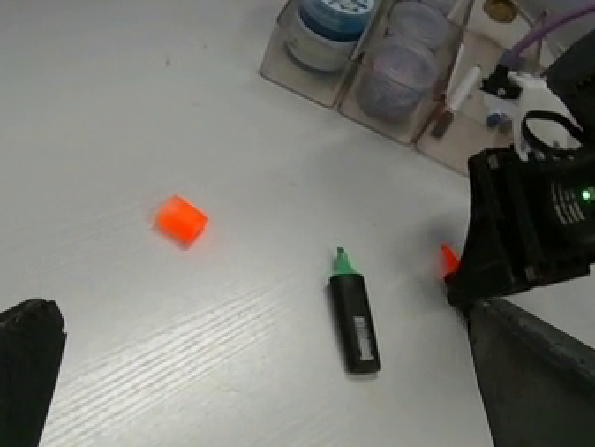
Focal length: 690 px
Order pixel (546, 331) and pixel (512, 87) by distance to the camera: which is closest? Looks like pixel (546, 331).
Order pixel (258, 52) and pixel (99, 235) by distance to the camera: which is closest? Looks like pixel (99, 235).
Order pixel (482, 103) and pixel (119, 191) by distance to the camera: which is closest? Looks like pixel (119, 191).
How far is pixel (331, 225) from where the picture was taken? Pixel (331, 225) sits about 0.550 metres away.
how far away is pixel (482, 103) from pixel (119, 191) 0.385 metres or so.
Estimate the real-world distance between pixel (546, 331) and pixel (331, 225). About 0.433 metres apart.
